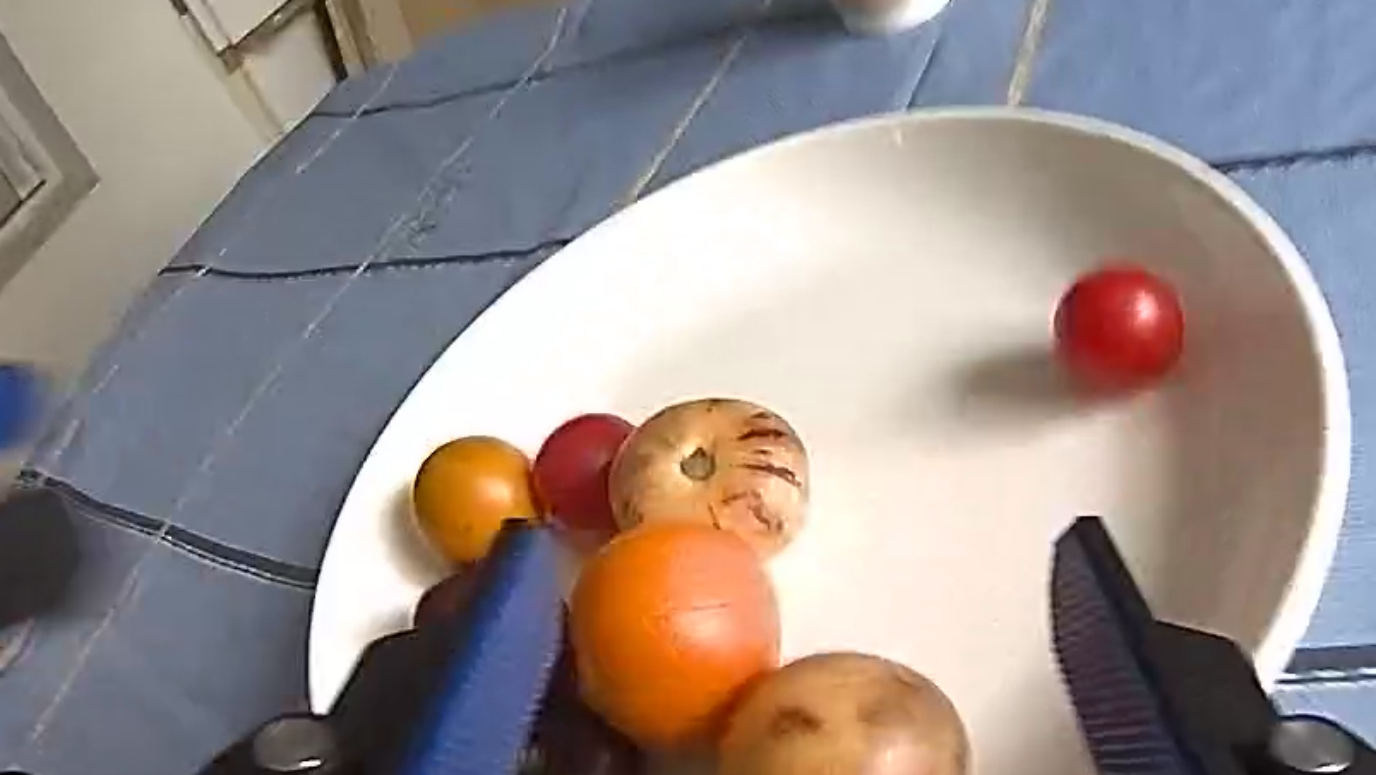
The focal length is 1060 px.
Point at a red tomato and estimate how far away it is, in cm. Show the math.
Location: (1121, 321)
Edges: (1054, 327), (1183, 327)
Apparent size = 1183 - 1054 = 129 px
Actual size ≈ 3.1 cm
Depth = focal length · actual size / apparent size = 1060 · 3.1 / 129 = 25.5 cm
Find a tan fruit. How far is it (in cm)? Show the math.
Location: (711, 462)
Edges: (619, 451), (807, 489)
Apparent size = √((807 - 619)² + (489 - 451)²) = 192 px
Actual size ≈ 4.5 cm
Depth = focal length · actual size / apparent size = 1060 · 4.5 / 192 = 24.8 cm
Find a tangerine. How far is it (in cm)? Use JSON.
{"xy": [674, 607], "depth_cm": 19.0}
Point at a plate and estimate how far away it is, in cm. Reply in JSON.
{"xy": [873, 275], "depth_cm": 31.3}
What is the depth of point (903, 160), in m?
0.319
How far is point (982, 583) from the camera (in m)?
0.223
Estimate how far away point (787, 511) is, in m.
0.234
